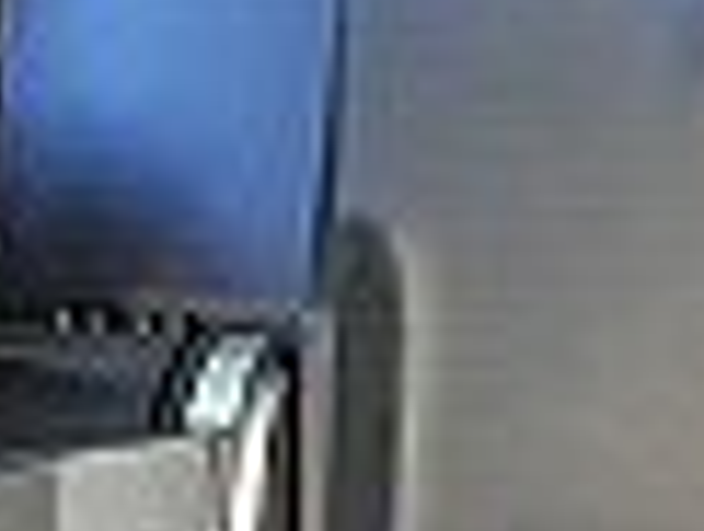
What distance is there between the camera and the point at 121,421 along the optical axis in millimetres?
326

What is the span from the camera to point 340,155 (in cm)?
41.3

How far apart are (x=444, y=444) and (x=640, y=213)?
10.9cm

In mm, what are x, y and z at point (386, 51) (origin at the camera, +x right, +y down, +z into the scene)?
(12, -83, 415)

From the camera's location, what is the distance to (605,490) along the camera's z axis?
0.39 meters

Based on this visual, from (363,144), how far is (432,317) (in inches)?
2.85

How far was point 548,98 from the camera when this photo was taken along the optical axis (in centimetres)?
40.4

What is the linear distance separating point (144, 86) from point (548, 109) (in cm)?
16.7

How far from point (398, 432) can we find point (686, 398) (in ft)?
0.33

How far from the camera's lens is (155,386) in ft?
1.11

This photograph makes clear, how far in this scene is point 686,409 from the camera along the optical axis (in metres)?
0.39

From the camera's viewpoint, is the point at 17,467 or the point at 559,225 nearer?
the point at 17,467

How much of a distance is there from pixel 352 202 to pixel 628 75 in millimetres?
109

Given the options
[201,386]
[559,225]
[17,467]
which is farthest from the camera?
[559,225]

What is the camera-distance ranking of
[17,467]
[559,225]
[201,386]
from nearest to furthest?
[17,467] < [201,386] < [559,225]

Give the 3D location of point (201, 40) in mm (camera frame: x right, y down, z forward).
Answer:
(-64, -96, 440)

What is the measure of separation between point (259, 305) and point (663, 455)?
0.16 meters

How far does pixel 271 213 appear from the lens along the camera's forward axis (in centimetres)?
42.1

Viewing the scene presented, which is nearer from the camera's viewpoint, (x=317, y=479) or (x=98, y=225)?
(x=317, y=479)

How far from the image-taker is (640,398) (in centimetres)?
39.0

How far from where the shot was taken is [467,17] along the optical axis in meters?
0.41

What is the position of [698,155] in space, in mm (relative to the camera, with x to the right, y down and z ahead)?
(120, -39, 396)
